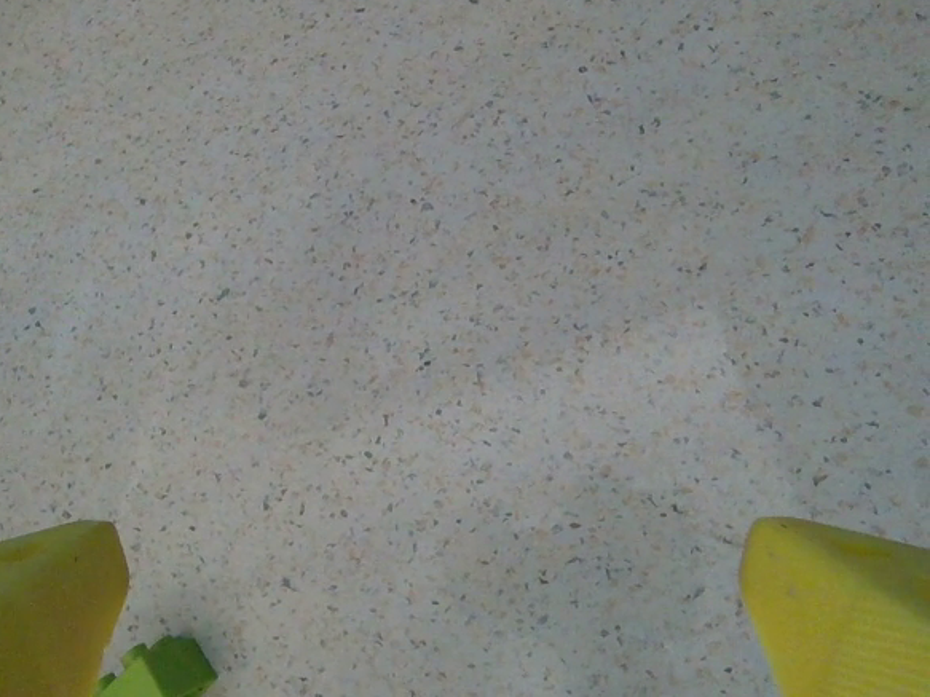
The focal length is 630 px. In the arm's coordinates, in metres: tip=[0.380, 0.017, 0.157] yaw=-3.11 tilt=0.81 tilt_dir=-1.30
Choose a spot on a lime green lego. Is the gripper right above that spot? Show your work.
Lime green lego: pixel (173, 669)
Going straight down, the gripper lands at: (526, 536)
Offset right in the picture ≈ -0.129 m
Offset up in the picture ≈ -0.046 m
Picture right, in the arm's axes = (cos(yaw), sin(yaw)) = (cos(-3.11), sin(-3.11)) = (-1.000, -0.032)
Picture up, in the arm's axes = (-sin(yaw), cos(yaw)) = (0.032, -1.000)
Move = offset right · picture right + offset up · picture up = -0.129 · (-1.000, -0.032) + (-0.046) · (0.032, -1.000) = (0.128, 0.050) m
Target = tip + move = (0.380, 0.017) + (0.128, 0.050) = (0.508, 0.067) m
Distance to move = √(0.128² + 0.050²) = 0.137 m
Lined up (within 0.02 m)? 0.137 ≥ 0.02, so no
